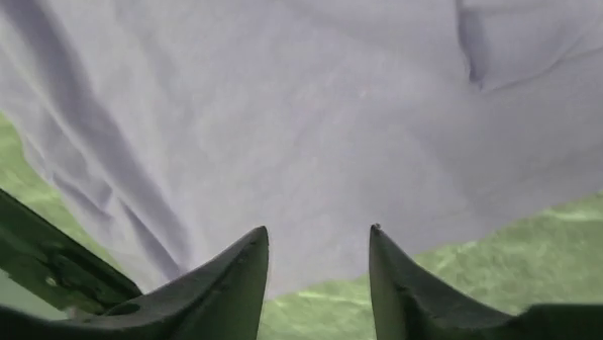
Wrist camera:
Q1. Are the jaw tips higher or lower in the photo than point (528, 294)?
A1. Higher

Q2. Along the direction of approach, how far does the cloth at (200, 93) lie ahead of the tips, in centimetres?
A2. Approx. 11.8 centimetres

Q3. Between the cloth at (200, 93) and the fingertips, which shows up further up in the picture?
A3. The cloth at (200, 93)

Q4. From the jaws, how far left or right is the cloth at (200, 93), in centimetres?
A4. Left 7.6 centimetres

